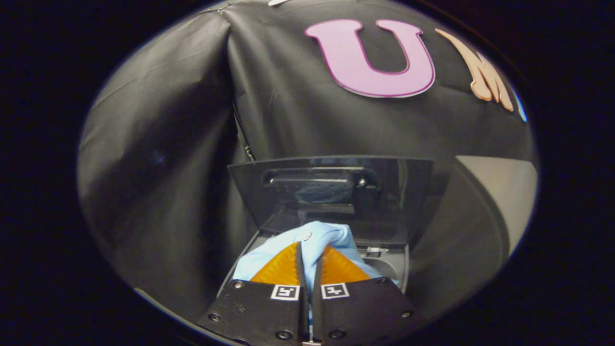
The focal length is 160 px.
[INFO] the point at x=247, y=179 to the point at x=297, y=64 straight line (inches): 13.6
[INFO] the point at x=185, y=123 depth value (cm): 24.9
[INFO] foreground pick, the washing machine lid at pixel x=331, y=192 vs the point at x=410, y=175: point at x=410, y=175
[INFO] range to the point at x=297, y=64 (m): 0.294
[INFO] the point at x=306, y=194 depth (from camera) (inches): 9.2
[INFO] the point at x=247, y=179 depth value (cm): 25.8
